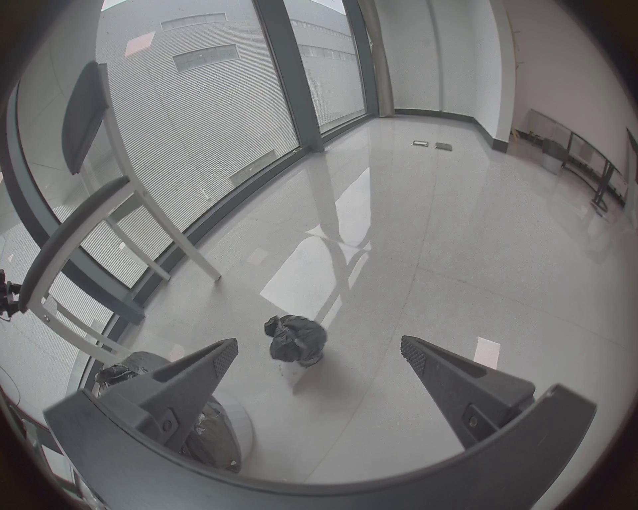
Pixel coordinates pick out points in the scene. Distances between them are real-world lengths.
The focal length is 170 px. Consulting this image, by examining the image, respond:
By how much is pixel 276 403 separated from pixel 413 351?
1.188 feet

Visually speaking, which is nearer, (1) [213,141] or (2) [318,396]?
(2) [318,396]

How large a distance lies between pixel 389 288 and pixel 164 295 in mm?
863

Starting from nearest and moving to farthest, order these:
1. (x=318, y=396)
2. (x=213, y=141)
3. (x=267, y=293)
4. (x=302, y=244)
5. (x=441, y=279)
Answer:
(x=318, y=396) < (x=441, y=279) < (x=267, y=293) < (x=302, y=244) < (x=213, y=141)

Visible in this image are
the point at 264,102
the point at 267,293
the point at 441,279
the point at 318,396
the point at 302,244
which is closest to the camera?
the point at 318,396

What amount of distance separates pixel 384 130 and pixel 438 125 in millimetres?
711

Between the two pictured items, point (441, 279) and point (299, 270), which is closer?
point (441, 279)

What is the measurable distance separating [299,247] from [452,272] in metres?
0.46

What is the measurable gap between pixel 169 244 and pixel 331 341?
2.872 feet

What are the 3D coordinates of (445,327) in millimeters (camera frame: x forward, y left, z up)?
(305, -278, -159)

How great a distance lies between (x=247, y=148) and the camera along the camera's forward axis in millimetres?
884

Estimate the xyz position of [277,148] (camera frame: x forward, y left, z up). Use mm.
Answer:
(1049, 285, 729)

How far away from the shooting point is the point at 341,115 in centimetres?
146.3

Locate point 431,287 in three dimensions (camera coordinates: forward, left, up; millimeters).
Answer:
(375, -279, -80)

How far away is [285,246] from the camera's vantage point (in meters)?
0.59

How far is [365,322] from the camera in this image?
1.198 feet

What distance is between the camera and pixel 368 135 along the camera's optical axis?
1279 millimetres

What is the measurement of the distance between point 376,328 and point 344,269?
0.604 feet

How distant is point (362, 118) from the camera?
168.4 centimetres

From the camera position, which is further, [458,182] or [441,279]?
[458,182]

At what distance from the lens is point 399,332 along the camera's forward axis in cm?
33.1

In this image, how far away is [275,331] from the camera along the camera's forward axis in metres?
0.24

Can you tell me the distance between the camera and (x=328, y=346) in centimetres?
35.0
